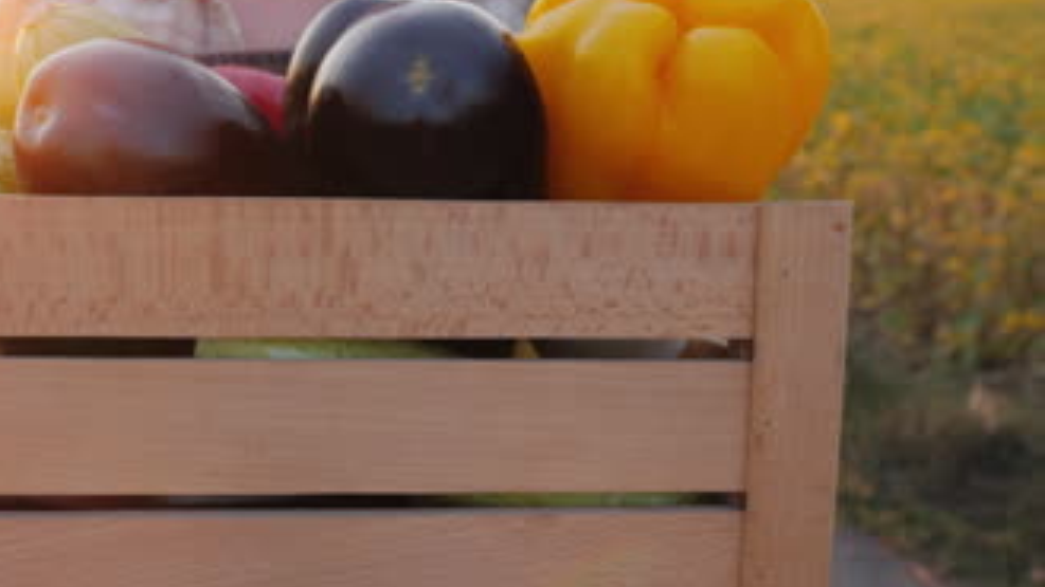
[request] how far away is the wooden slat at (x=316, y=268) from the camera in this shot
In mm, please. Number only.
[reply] 646
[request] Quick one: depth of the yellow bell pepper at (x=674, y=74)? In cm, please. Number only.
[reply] 68.4
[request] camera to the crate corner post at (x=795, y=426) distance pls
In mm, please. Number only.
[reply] 669
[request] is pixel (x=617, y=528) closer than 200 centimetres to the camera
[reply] yes
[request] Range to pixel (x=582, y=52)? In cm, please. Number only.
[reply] 69.1
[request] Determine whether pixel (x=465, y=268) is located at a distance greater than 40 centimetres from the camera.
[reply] yes
